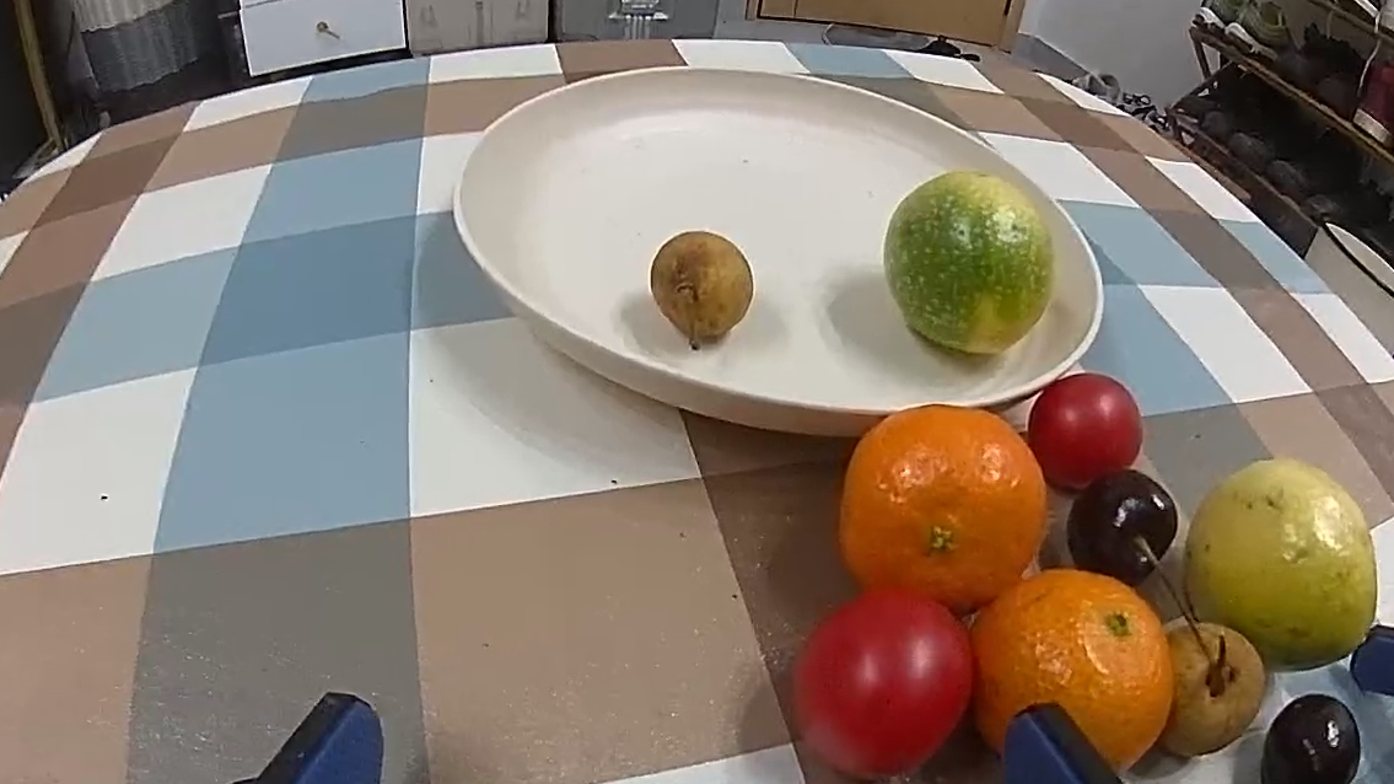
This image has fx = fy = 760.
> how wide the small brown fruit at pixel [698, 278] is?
25 millimetres
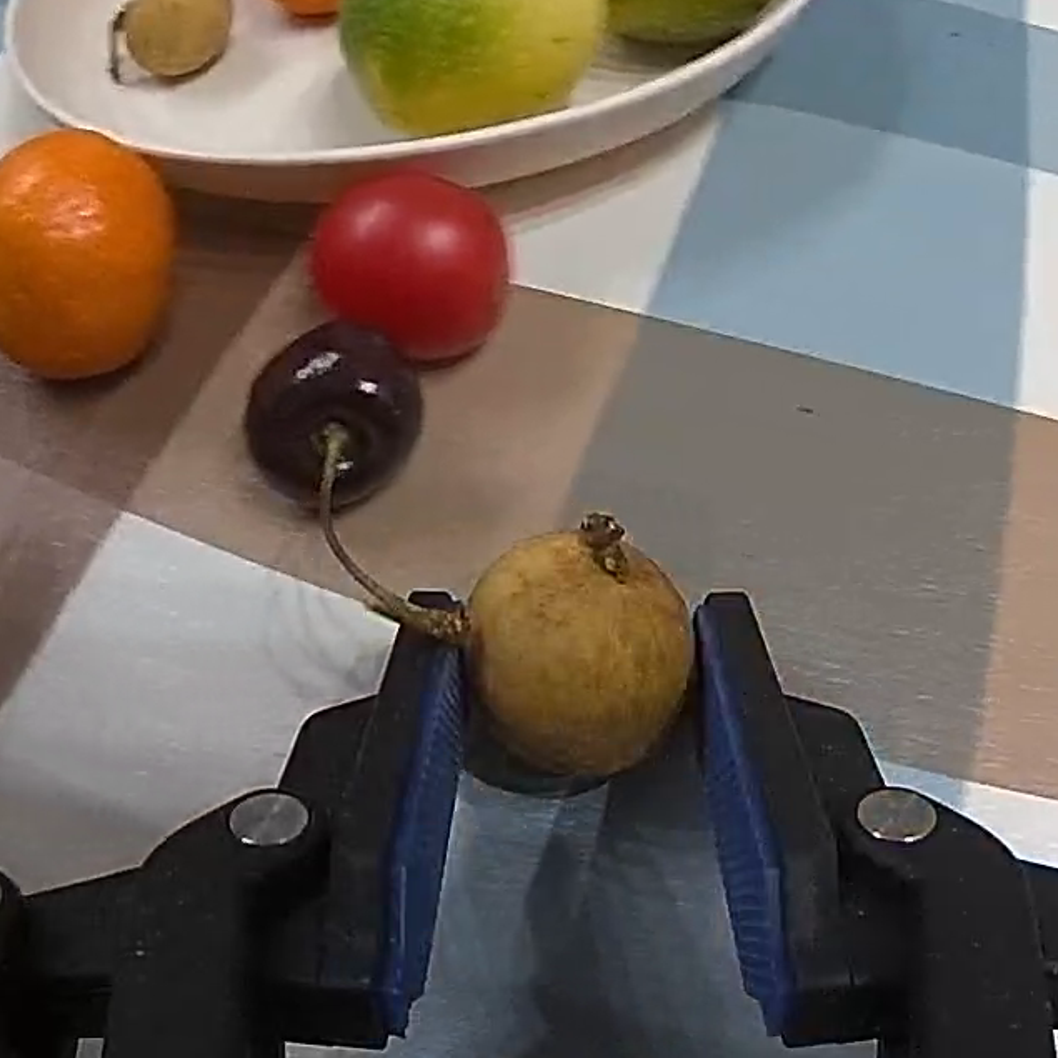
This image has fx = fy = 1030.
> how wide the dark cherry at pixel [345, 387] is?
26 millimetres
